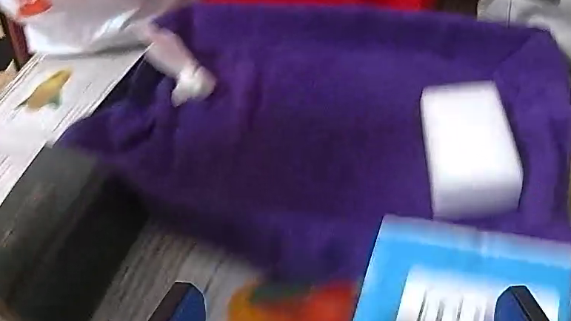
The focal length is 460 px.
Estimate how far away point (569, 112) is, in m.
0.26
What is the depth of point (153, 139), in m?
0.33
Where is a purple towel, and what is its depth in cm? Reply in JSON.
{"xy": [289, 166], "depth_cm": 30.1}
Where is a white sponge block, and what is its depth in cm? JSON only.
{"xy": [474, 166], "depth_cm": 24.5}
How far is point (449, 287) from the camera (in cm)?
17.4
